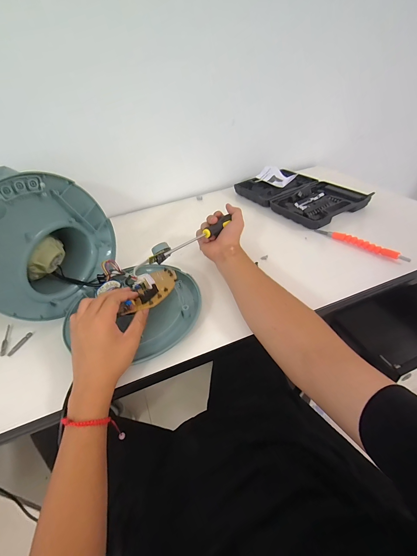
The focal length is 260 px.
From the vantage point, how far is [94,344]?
347mm

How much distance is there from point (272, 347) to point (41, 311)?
15.91 inches

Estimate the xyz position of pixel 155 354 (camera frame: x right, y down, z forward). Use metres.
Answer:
(-0.084, 0.120, 0.410)

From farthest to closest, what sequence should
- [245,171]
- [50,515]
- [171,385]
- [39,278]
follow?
1. [171,385]
2. [245,171]
3. [39,278]
4. [50,515]

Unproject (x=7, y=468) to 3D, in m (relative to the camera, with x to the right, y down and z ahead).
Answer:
(-0.457, 0.435, 0.595)

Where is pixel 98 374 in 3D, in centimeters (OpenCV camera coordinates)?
(-14.2, 12.5, 33.8)

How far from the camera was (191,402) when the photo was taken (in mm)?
1110

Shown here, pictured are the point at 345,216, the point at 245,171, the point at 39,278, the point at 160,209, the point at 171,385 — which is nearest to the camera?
the point at 39,278

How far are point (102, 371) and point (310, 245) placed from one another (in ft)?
1.603

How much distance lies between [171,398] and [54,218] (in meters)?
0.896

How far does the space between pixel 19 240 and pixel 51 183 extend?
4.23 inches

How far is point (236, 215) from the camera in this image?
1.793ft

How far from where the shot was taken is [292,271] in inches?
21.35

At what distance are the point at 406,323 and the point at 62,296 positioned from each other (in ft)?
2.809

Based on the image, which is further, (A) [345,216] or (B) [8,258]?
(A) [345,216]

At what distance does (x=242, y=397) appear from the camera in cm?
50.9

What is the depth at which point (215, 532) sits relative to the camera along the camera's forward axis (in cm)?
30.0

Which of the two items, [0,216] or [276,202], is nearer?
[0,216]

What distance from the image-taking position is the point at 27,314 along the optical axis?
1.477ft

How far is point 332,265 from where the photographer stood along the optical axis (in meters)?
0.546

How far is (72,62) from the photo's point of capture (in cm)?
100.1

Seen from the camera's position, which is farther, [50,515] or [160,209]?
[160,209]

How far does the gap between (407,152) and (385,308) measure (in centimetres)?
58.8
